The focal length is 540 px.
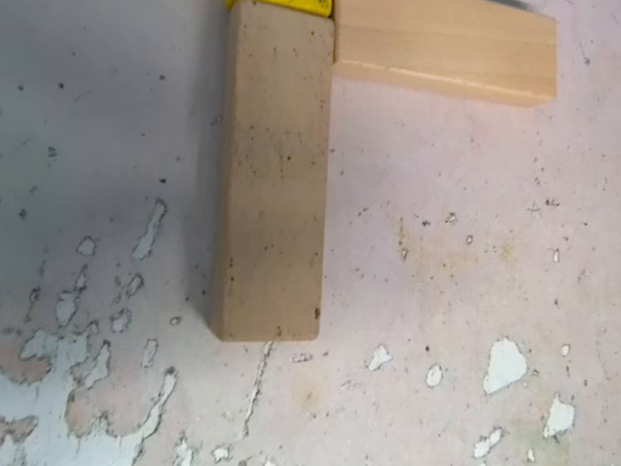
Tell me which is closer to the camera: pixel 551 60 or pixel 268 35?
pixel 268 35

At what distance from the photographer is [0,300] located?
0.146 meters

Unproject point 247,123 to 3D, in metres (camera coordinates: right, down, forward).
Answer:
(-0.017, -0.028, 0.152)

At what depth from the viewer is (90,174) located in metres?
0.152

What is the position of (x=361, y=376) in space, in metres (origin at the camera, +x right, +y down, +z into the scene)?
(0.018, 0.044, 0.179)

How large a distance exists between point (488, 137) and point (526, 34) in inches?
1.46

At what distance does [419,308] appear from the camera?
0.186 meters

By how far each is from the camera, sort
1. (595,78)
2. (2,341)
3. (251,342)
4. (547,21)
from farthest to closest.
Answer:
(595,78) → (547,21) → (251,342) → (2,341)

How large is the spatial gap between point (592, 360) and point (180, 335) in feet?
0.535

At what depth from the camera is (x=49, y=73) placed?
5.84 inches

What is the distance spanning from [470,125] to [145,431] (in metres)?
0.139

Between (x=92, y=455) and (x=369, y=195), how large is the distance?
0.340 feet

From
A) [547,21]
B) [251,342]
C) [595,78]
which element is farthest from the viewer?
[595,78]

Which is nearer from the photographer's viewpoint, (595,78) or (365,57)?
(365,57)

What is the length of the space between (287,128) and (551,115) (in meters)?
0.116

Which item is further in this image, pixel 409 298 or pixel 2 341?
pixel 409 298

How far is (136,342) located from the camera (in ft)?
0.513

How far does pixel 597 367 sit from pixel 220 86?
181 millimetres

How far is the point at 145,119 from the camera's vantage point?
0.156 m

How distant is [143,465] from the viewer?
0.157m

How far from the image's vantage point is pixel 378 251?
0.181m

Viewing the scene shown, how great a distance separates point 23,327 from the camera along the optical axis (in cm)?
14.8

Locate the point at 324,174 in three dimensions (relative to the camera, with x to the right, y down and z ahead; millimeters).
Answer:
(5, -16, 160)
